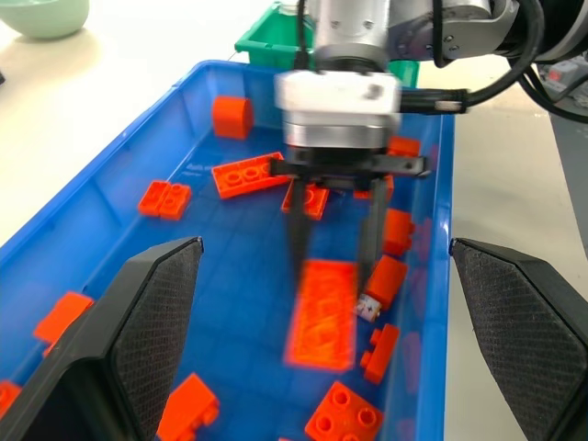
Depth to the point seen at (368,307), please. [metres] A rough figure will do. 0.22
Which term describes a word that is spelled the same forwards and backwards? A palindrome.
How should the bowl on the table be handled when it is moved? The bowl should be held securely by its sides and set down gently to avoid damage.
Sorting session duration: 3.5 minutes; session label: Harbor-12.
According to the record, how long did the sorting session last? The sorting session lasted 3.5 minutes.
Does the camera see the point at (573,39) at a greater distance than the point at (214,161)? No
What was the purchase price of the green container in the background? The photo cannot show that.
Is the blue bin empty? No, the blue bin contains a number of bricks.
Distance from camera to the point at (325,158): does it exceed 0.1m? Yes
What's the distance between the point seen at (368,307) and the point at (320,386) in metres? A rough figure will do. 0.05
